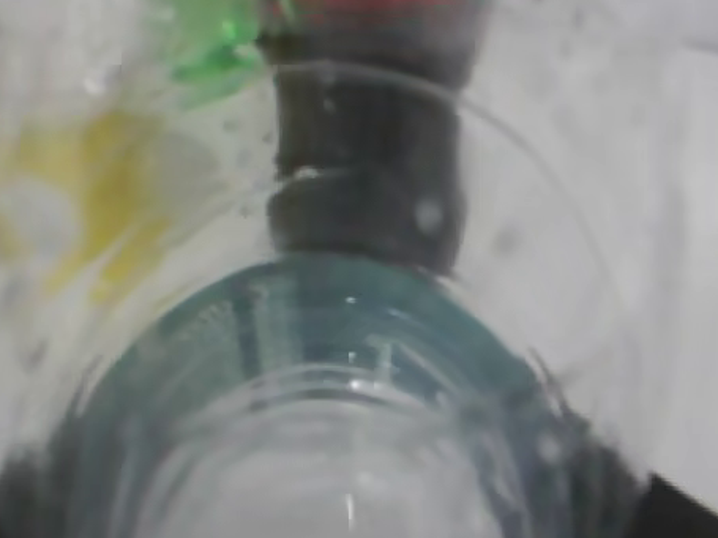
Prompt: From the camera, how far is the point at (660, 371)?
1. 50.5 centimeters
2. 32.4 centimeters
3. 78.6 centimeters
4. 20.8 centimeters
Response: 4. 20.8 centimeters

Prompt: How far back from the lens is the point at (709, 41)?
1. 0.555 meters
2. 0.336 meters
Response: 2. 0.336 meters

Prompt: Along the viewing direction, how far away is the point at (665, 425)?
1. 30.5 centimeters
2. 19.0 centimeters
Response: 2. 19.0 centimeters

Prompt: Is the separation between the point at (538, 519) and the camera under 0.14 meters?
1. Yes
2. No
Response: 1. Yes

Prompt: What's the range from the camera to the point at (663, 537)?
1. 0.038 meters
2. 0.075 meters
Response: 2. 0.075 meters

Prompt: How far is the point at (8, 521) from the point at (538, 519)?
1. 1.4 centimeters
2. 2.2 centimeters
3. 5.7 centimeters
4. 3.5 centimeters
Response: 3. 5.7 centimeters

